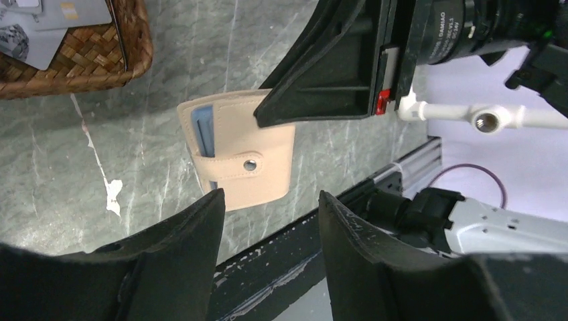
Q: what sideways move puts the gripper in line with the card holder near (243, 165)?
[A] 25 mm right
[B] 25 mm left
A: B
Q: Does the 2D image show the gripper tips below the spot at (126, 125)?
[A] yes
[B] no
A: A
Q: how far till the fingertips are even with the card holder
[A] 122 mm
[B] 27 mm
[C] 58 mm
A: C
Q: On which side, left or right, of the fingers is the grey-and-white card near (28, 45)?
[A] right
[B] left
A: B
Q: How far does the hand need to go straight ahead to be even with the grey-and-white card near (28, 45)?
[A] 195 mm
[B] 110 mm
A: B
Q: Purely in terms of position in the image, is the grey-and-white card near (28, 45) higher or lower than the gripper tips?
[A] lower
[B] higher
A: B
